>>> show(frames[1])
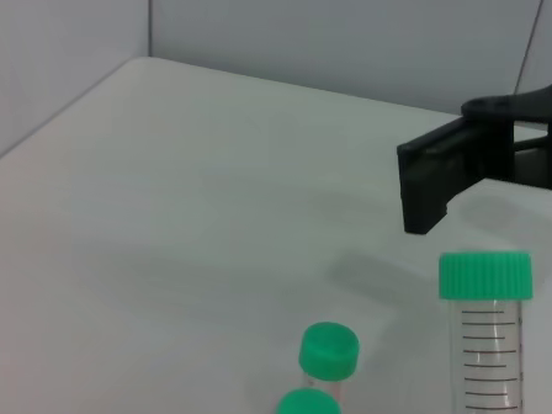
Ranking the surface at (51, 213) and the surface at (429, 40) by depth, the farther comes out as the surface at (429, 40).
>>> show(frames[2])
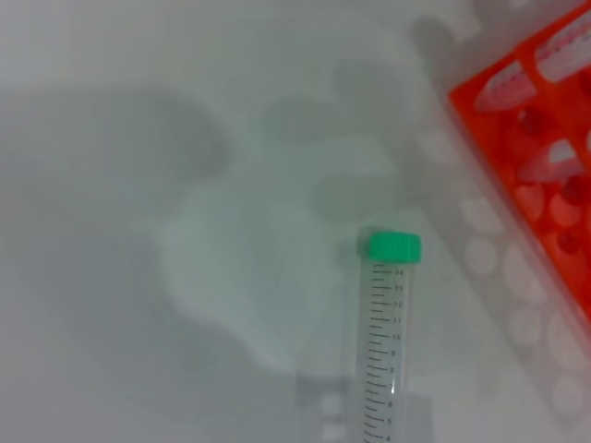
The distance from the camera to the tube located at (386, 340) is 23.4 cm.
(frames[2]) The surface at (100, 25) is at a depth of 22.5 cm.
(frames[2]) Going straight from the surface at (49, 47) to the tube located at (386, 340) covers 17.7 cm.
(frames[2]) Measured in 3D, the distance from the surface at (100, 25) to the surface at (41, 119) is 4.5 cm.
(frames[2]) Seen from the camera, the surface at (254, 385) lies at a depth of 22.4 cm.
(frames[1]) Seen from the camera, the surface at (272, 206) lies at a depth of 57.5 cm.
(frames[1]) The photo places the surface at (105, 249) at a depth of 50.4 cm.
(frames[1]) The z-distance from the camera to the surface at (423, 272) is 51.9 cm.
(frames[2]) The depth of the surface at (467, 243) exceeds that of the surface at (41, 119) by 4.1 cm.
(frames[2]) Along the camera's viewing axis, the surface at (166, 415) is 21.4 cm out.
